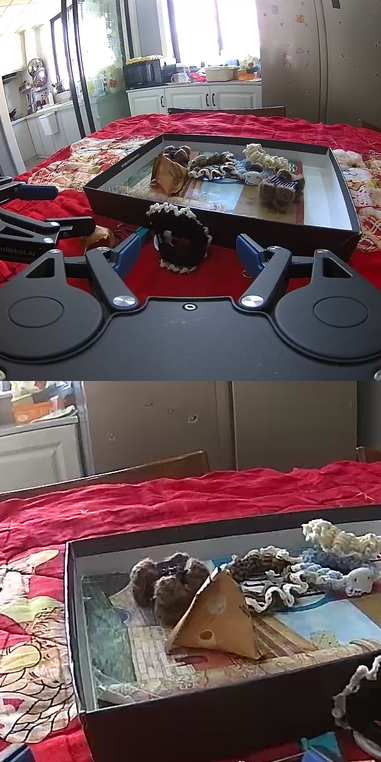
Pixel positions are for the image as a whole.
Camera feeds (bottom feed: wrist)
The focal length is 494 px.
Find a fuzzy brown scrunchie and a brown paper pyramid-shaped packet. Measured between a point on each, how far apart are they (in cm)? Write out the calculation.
Fuzzy brown scrunchie: at (169, 580), depth ≈ 30.0 cm
Brown paper pyramid-shaped packet: at (219, 616), depth ≈ 26.6 cm
Gap in the image plane ≈ 3.6 cm
Depth gap = 30.0 - 26.6 = 3.4 cm
Distance = sqrt(gap in the image plane^2 + depth gap^2) = sqrt(3.6^2 + 3.4^2) = 5.0 cm
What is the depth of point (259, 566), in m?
0.357
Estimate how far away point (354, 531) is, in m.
0.413
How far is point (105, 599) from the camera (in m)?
0.349
